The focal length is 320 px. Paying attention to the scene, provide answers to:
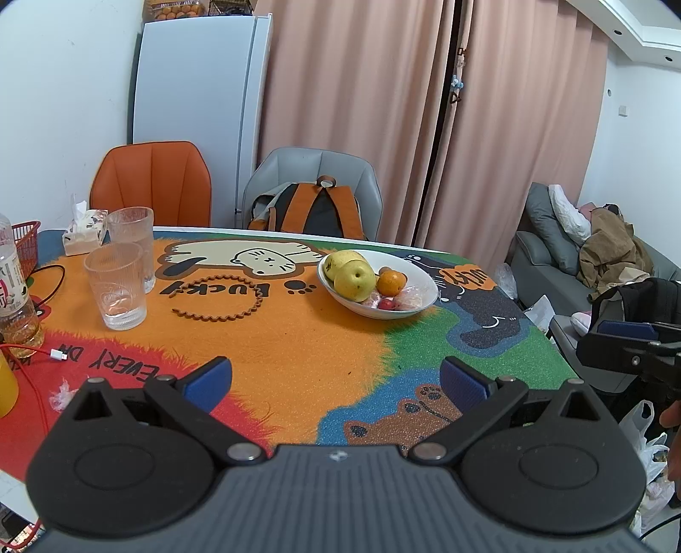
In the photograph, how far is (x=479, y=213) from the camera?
76.53 inches

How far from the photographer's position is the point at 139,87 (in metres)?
0.912

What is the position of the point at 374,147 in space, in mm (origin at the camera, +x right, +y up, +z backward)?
(207, 768, -1663)

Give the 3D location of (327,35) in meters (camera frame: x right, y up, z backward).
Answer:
(-0.054, 1.331, -1.311)

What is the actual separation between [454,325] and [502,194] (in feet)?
5.968

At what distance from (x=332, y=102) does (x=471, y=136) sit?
85.9cm

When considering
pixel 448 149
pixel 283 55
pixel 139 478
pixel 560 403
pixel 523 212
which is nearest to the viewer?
pixel 139 478

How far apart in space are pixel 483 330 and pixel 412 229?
1.476 metres

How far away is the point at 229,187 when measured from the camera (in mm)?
1213

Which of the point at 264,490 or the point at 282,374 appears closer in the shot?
the point at 264,490

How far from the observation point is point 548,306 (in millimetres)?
1613

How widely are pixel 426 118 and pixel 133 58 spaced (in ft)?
5.044

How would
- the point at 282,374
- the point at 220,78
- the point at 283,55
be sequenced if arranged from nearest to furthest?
the point at 282,374 < the point at 220,78 < the point at 283,55

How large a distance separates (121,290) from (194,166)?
0.888 metres

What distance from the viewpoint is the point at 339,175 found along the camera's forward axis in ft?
3.537

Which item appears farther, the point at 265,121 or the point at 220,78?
the point at 265,121

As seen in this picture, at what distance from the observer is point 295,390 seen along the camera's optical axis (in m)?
0.344

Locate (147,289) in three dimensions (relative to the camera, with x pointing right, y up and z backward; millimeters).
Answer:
(-305, -9, -444)

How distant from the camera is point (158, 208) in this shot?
1059mm

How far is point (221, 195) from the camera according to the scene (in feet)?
3.989

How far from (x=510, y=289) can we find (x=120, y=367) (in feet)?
7.472

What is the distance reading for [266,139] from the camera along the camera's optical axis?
1560 millimetres

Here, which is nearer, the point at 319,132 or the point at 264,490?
the point at 264,490
